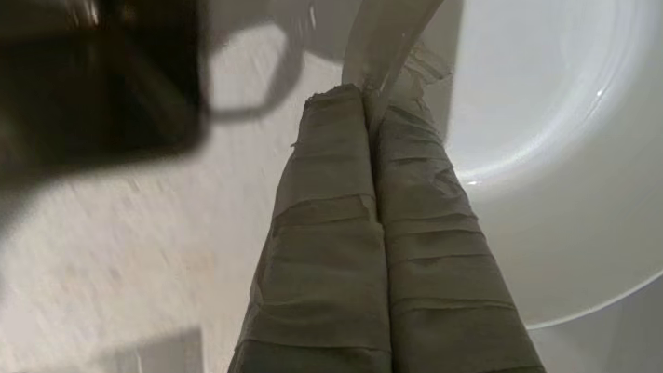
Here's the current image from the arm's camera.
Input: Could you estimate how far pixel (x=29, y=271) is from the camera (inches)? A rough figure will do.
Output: Roughly 11 inches.
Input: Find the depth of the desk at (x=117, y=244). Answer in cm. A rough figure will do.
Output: 28 centimeters or so.
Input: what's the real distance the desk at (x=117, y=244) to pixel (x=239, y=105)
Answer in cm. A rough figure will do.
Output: That's roughly 9 centimeters.
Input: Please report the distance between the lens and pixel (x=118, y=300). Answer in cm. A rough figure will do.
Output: 30 centimeters from the camera.
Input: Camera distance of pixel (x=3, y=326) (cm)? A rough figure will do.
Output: The depth is 27 centimeters.
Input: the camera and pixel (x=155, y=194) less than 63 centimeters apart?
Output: Yes
